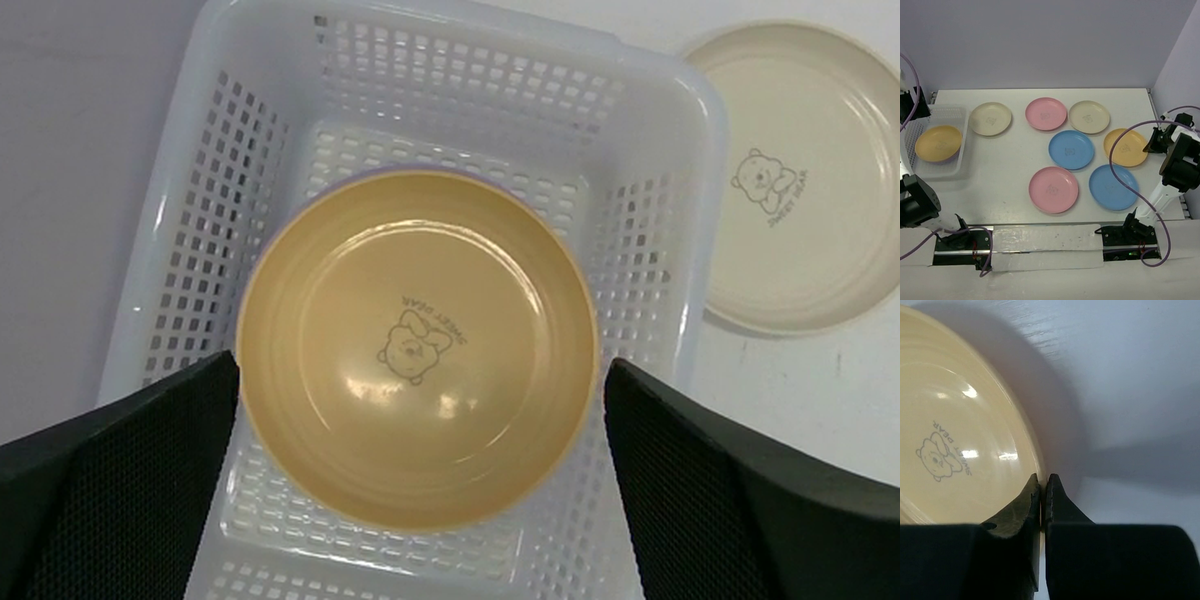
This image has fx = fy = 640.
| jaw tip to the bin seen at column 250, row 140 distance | 25.3 centimeters |
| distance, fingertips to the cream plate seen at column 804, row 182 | 37.4 centimeters |
